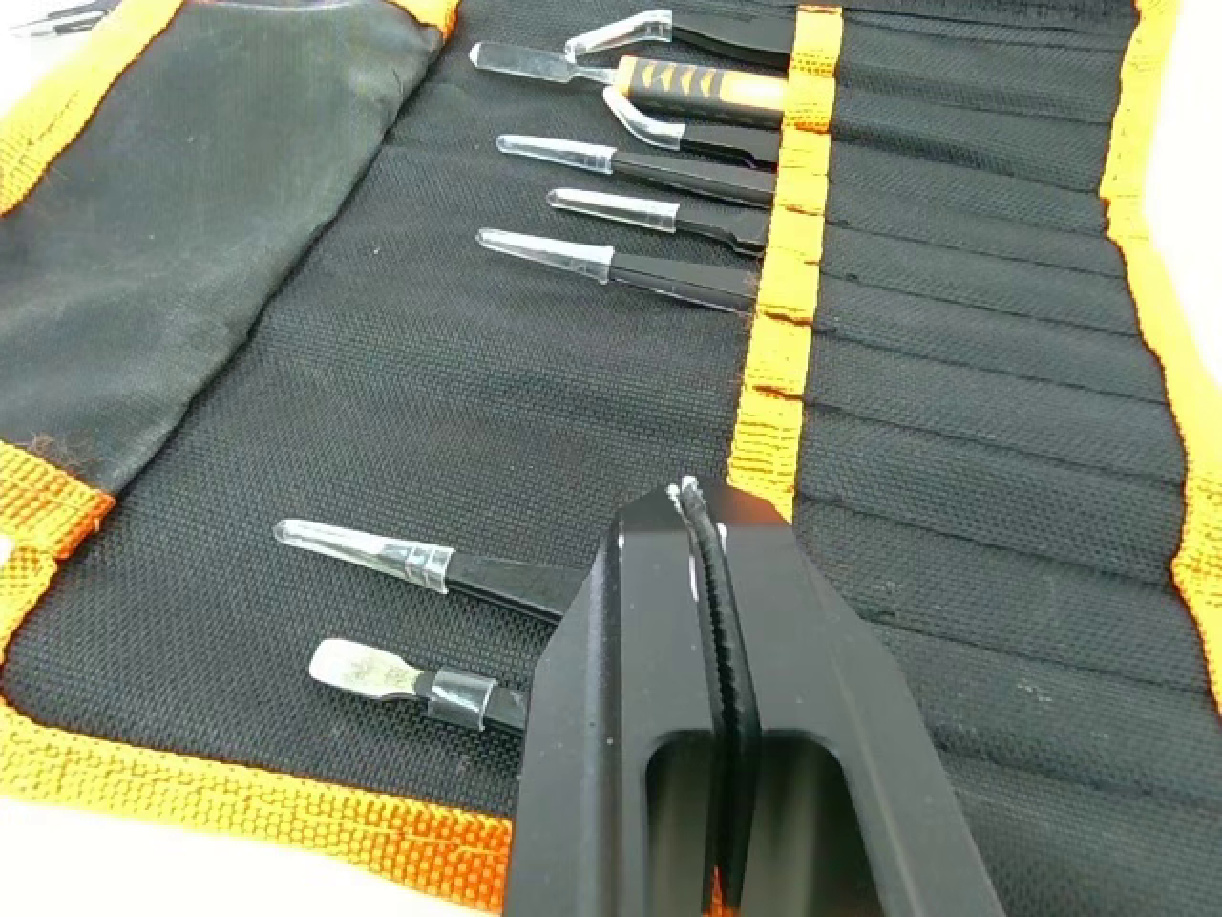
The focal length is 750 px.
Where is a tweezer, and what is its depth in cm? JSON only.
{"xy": [728, 182], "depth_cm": 15.6}
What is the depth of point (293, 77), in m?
0.160
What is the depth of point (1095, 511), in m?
0.115
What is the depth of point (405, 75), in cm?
17.0
